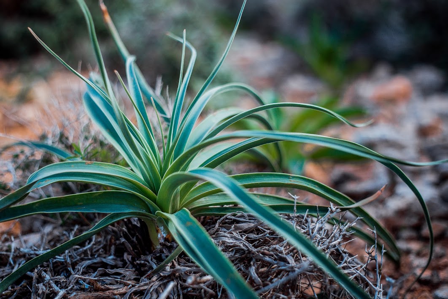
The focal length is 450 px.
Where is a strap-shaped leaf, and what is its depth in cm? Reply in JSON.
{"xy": [298, 185], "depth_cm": 45.3}
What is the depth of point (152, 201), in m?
0.456
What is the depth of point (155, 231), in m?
0.466
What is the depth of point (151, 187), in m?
0.462
